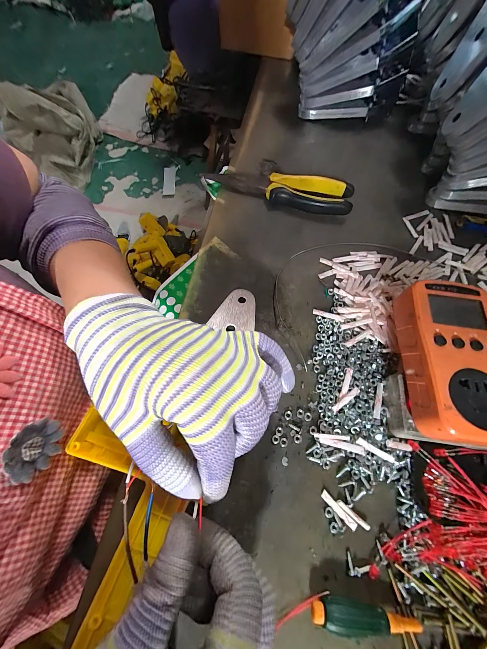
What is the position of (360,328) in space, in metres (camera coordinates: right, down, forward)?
(0.121, 0.004, 0.238)

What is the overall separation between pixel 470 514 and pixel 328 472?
10.4 centimetres

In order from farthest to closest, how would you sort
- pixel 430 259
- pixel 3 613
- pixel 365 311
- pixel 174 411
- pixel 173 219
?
pixel 173 219 > pixel 430 259 > pixel 365 311 > pixel 3 613 > pixel 174 411

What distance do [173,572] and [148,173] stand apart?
65.32 inches

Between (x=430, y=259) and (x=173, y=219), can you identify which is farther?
(x=173, y=219)

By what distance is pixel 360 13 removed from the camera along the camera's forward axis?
0.908ft

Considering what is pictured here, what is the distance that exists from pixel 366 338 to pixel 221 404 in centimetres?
17.7

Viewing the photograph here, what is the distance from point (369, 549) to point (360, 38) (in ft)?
1.757

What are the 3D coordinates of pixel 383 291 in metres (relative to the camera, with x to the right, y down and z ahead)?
(0.154, -0.036, 0.255)

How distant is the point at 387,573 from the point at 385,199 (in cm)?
38.8

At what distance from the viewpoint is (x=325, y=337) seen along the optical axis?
24.1cm

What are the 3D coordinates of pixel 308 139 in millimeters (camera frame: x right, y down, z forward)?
(99, -276, 359)

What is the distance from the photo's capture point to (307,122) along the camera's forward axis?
0.369 metres

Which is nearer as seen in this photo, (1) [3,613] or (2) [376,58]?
(1) [3,613]

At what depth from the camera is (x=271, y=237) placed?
0.291 meters

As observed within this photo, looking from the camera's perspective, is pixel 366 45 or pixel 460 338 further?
pixel 366 45

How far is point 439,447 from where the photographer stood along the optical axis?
18.7 centimetres

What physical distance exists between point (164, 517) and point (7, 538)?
9.0 cm

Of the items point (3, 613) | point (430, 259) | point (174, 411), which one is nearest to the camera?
point (174, 411)

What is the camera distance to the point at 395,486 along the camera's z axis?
19.3cm

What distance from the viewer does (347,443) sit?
0.659 ft

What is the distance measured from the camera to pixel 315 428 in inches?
8.30

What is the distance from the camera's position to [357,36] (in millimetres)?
289
